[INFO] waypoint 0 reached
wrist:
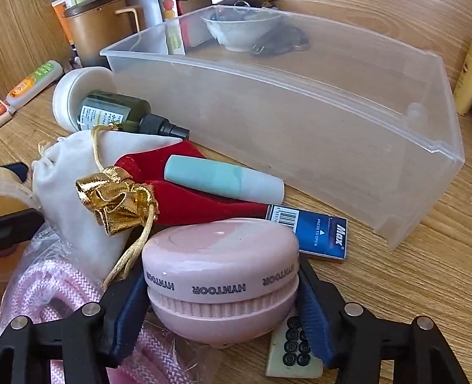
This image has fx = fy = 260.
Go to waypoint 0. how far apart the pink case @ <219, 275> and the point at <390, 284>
10.4 cm or so.
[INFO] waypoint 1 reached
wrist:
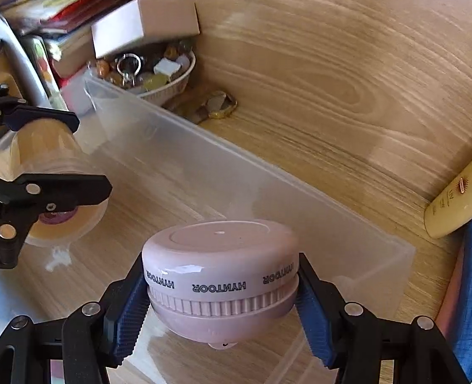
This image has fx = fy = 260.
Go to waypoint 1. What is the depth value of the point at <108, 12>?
That's 17.6 cm.
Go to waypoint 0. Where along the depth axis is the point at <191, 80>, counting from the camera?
14.1 cm or so.
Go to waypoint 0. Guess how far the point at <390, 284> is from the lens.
Estimated at 11.9 cm.
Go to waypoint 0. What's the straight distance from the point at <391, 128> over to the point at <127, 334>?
Straight line: 12.2 cm.
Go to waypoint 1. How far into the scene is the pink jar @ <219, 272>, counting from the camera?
Roughly 7.4 cm.
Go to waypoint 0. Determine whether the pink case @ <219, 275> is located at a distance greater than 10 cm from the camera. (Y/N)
N.
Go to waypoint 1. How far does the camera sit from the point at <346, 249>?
Approximately 12.6 cm.
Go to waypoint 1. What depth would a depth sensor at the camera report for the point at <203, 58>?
I'd estimate 23.1 cm.
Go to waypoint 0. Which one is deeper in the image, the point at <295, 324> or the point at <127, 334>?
The point at <295, 324> is further away.
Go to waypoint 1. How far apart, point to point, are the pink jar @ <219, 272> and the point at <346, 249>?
Somewhere around 8.1 cm.
